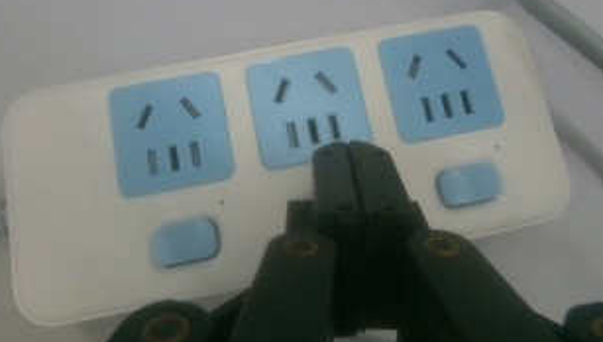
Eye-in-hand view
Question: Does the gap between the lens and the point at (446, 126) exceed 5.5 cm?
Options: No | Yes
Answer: Yes

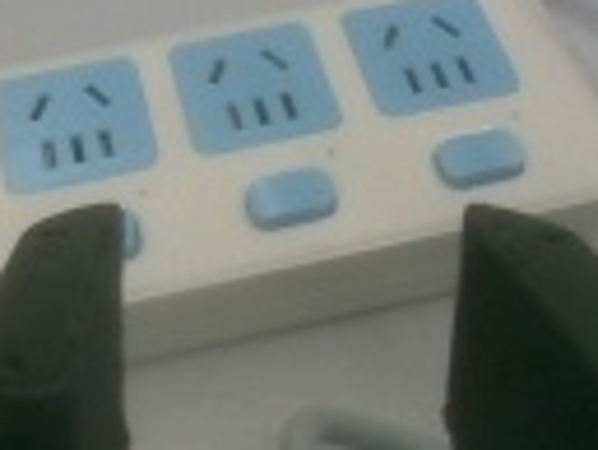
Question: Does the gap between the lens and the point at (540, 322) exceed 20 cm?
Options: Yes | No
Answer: No

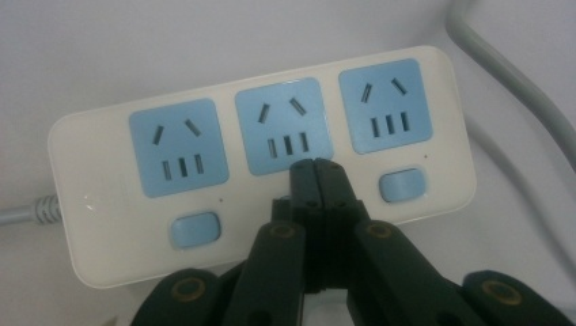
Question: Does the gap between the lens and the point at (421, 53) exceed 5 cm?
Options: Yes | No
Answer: Yes

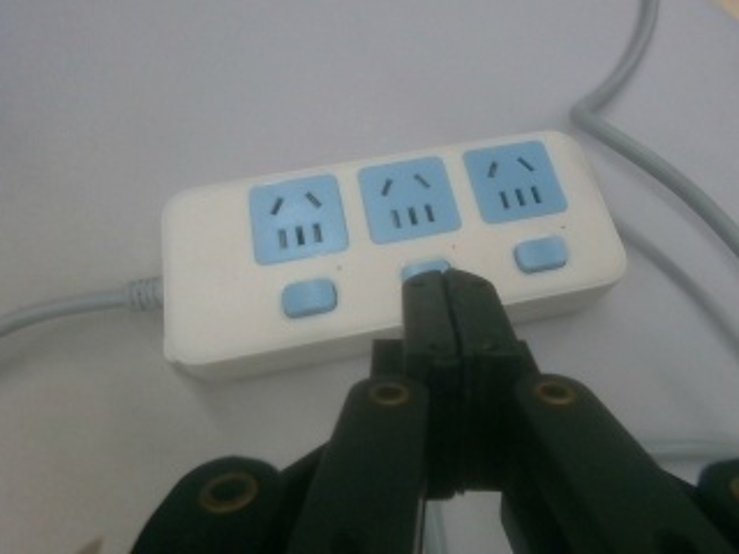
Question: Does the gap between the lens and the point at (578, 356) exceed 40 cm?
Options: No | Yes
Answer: No

